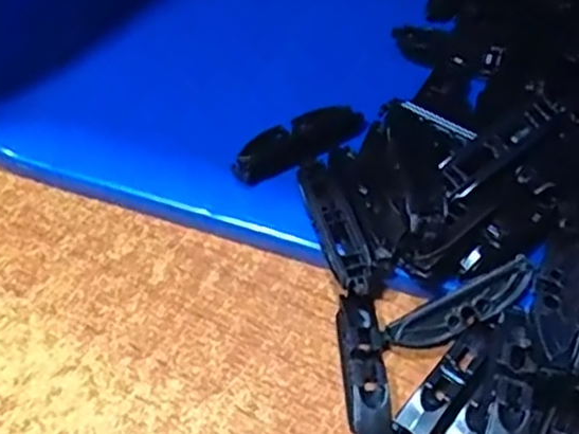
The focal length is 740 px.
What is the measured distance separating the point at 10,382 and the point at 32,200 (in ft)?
0.362

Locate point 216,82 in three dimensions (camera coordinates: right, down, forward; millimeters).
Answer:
(-52, -97, 526)

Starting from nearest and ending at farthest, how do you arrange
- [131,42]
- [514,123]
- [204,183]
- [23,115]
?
[514,123]
[23,115]
[131,42]
[204,183]

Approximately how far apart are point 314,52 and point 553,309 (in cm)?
29.8

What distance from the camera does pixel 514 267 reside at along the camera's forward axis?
0.356 meters

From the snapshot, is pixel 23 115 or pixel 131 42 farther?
pixel 131 42

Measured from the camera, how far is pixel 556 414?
33.0 centimetres

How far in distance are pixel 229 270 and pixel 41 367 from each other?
0.104 meters

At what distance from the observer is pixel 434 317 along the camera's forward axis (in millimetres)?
355

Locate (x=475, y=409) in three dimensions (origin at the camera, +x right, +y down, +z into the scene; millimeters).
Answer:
(83, 86, 328)

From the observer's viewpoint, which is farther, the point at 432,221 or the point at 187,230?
the point at 187,230

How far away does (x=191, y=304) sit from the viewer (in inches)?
14.74

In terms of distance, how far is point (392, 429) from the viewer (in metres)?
0.329

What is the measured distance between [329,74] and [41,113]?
0.221 meters

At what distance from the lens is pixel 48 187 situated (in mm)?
416

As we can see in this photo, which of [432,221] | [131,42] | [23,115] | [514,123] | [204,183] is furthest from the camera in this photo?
[204,183]

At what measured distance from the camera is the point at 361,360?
1.140 feet

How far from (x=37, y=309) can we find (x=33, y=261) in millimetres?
30

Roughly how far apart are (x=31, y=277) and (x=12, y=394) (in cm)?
6.4

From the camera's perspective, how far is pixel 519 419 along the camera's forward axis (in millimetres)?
308

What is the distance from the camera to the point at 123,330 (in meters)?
0.362

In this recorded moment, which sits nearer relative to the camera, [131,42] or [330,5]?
[131,42]

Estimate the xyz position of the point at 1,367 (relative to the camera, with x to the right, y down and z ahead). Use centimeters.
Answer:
(-13.5, 7.1, 34.5)
